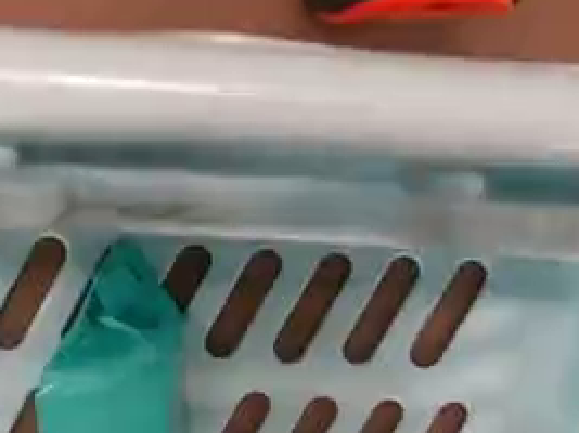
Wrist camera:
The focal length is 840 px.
From the surface at [358, 122] to the surface at [402, 11] it is 4.8 in.
When the surface at [402, 11] and the surface at [419, 68] are compared by distance to the camera, the closer is the surface at [419, 68].
The surface at [163, 358] appears at a camera distance of 8.6 in.
The depth of the surface at [337, 113] is 3.0 in.
In camera coordinates, the surface at [358, 122] has a depth of 3.1 in.
The distance between the lens and the surface at [22, 321] is 9.9 in.
As far as I can tell, the surface at [343, 14] is 7.7 in from the camera.
